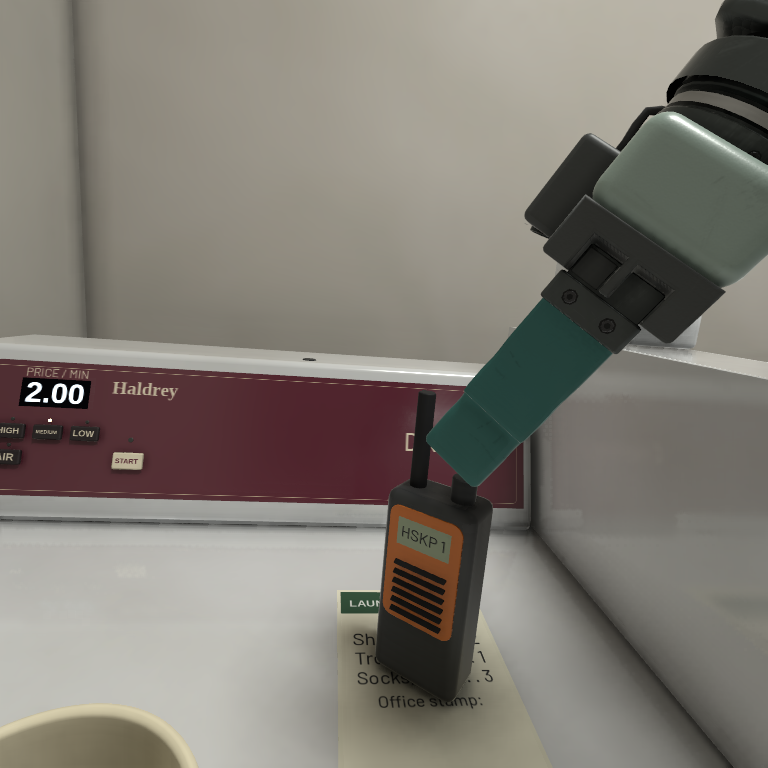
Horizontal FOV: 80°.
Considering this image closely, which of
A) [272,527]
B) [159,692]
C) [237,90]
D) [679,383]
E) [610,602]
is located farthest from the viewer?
[237,90]

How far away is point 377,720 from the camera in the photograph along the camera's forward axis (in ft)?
0.79

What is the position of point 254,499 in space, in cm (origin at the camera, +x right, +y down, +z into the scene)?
(-12.0, 10.7, 42.1)

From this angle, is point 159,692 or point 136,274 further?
point 136,274

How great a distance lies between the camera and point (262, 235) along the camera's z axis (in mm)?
696

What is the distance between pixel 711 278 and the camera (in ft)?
0.42

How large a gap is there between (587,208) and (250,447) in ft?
1.19

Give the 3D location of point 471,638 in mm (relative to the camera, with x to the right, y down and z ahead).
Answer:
(50, 145, 257)

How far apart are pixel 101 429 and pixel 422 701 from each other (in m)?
0.35

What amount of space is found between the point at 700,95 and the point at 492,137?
0.64 m

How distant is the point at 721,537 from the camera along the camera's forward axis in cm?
24.4

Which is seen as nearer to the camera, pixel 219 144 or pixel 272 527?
pixel 272 527

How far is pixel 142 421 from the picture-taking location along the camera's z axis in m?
0.42

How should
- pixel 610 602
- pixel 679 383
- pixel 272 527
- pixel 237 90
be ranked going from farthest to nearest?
pixel 237 90 → pixel 272 527 → pixel 610 602 → pixel 679 383

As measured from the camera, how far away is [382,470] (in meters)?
0.44

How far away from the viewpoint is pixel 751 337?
0.82 m

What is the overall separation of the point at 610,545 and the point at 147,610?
1.086 feet

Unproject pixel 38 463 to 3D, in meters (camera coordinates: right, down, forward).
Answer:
(-0.306, 0.071, 0.402)

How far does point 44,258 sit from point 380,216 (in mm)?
462

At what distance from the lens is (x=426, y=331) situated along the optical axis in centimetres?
75.3

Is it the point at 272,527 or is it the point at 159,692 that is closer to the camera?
the point at 159,692

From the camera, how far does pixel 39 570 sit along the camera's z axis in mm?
337

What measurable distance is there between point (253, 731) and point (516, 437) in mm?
203
